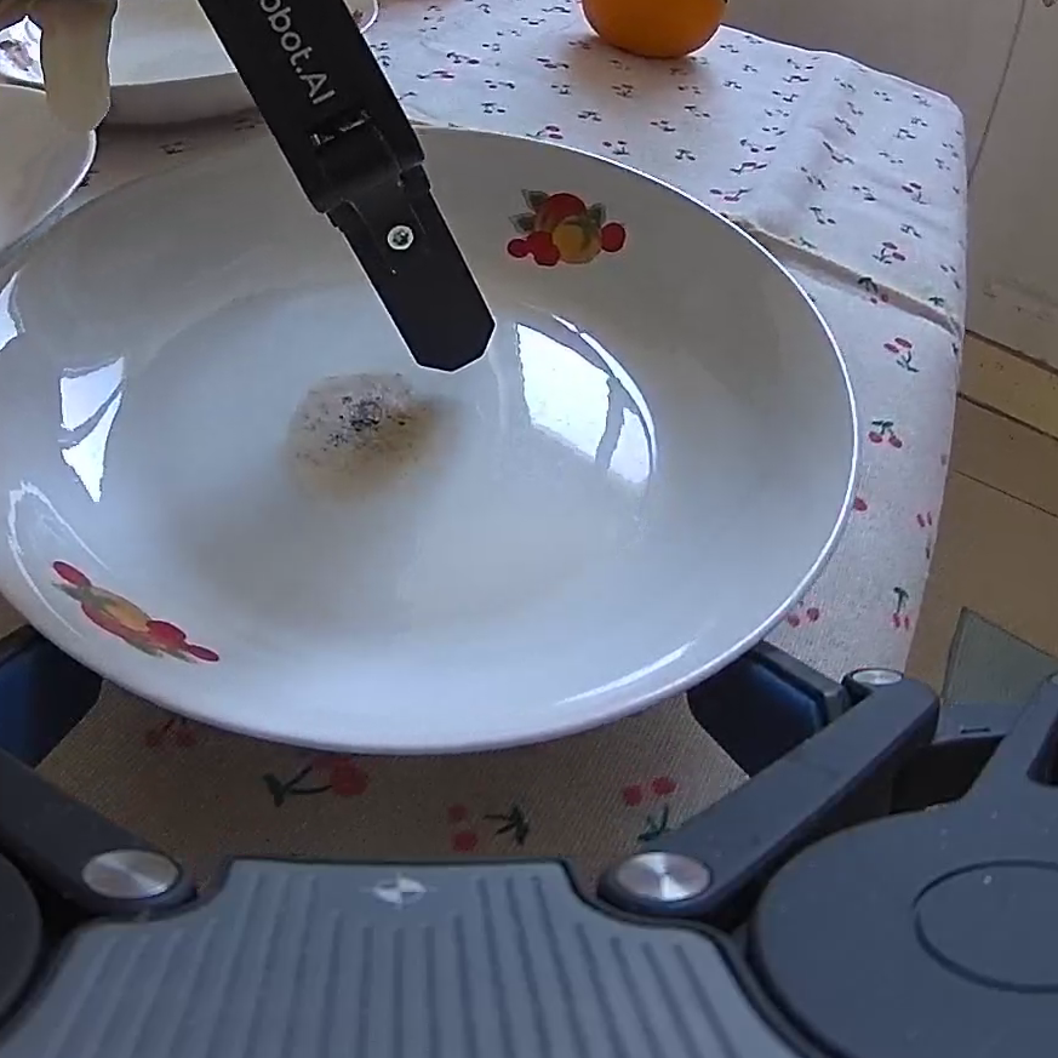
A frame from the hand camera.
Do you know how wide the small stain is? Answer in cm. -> approximately 2.8 cm
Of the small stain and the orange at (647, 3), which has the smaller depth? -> the small stain
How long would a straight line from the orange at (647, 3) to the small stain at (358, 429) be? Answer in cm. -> approximately 36.3 cm
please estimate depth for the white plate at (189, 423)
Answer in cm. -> approximately 17.0 cm
